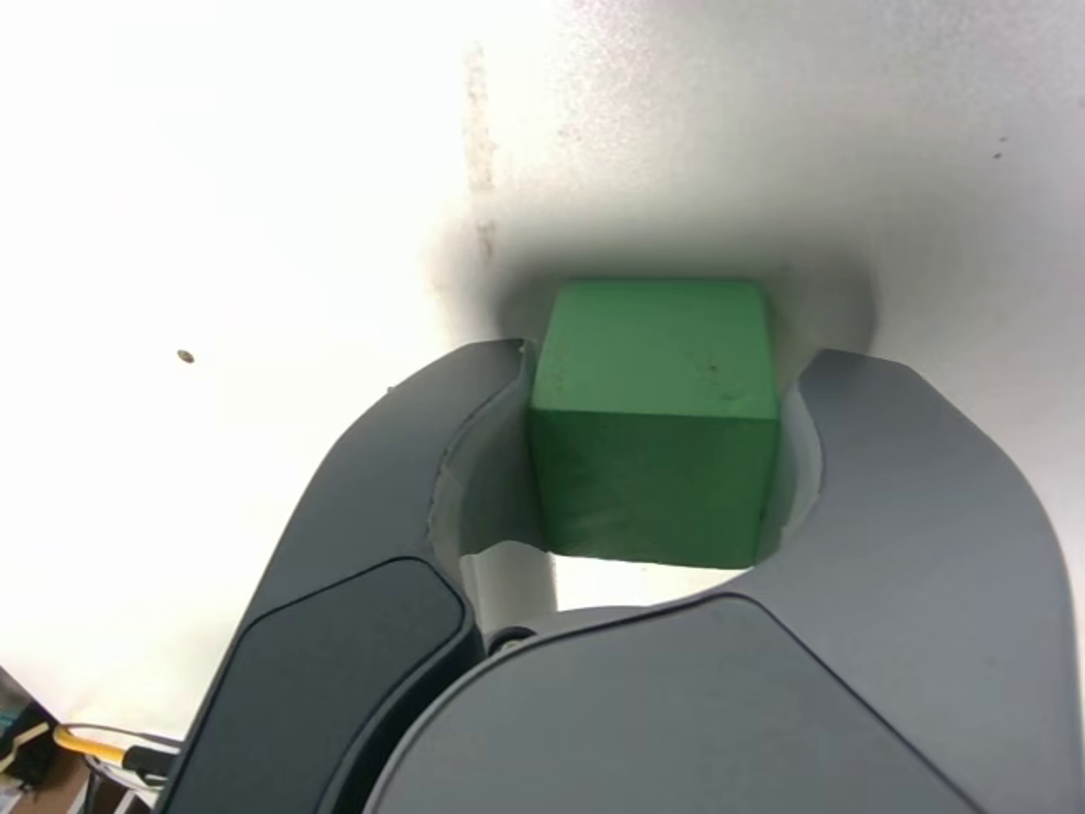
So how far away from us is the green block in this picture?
102 millimetres
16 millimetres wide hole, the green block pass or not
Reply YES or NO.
NO
